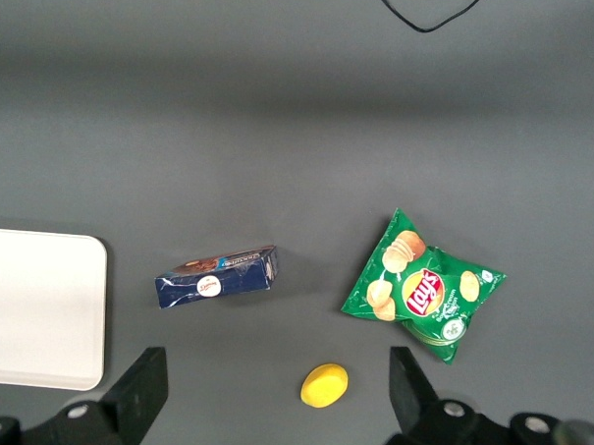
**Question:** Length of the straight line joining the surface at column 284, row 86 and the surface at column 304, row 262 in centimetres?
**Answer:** 26.6

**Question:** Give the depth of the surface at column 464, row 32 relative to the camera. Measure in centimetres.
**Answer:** 56.6

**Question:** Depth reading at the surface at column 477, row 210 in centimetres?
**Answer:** 59.4

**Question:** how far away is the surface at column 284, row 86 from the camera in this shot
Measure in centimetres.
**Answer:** 57.4

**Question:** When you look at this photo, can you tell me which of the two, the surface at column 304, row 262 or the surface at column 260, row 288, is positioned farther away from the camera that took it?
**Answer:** surface at column 304, row 262

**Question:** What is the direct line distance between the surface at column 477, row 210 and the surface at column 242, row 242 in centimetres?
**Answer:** 36.3

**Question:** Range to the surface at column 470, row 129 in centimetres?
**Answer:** 58.1

